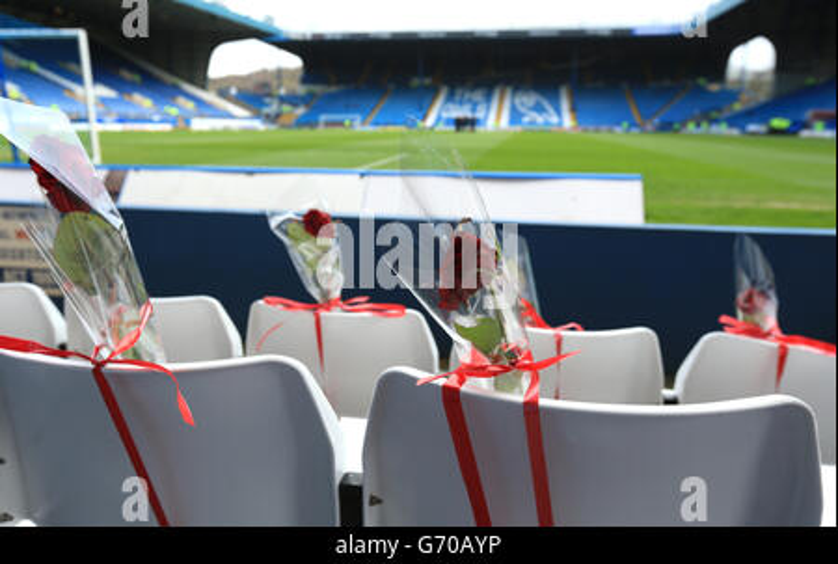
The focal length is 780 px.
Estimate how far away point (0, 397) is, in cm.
92.0
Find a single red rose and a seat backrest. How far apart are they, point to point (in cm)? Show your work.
Single red rose: at (464, 270), depth: about 75.4 cm
Seat backrest: at (591, 460), depth: about 69.3 cm
Gap across the image: about 20.1 cm
Depth gap = 75.4 - 69.3 = 6.1 cm
Total distance = sqrt(gap across the image^2 + depth gap^2) = sqrt(20.1^2 + 6.1^2) = 21.0 cm
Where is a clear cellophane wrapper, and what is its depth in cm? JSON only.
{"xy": [459, 259], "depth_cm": 74.8}
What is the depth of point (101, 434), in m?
0.86
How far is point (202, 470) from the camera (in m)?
0.89
